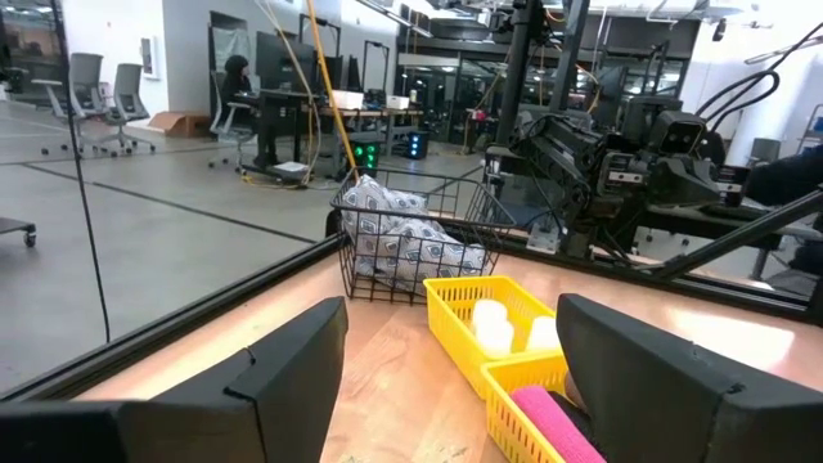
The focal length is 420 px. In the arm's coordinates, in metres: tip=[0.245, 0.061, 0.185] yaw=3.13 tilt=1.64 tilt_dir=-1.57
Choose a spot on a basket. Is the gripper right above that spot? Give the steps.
Basket: at (418, 245)
Going straight down, the gripper lands: below the picture
Offset right in the picture: about 0.004 m
Offset up in the picture: about 0.383 m
Picture right, in the arm's axes = (cos(yaw), sin(yaw)) = (cos(3.13), sin(3.13)) = (-1.000, 0.012)
Picture up, in the arm's axes = (-sin(yaw), cos(yaw)) = (-0.012, -1.000)
Move = offset right * picture right + offset up * picture up = 0.004 * (-1.000, 0.012) + 0.383 * (-0.012, -1.000) = (-0.009, -0.383) m
New position = tip + move = (0.245, 0.061) + (-0.009, -0.383) = (0.236, -0.322) m
Length of the move = sqrt((-0.009)^2 + (-0.383)^2) = 0.383 m
Lined up (within 0.02 m)? 0.383 >= 0.02, so no
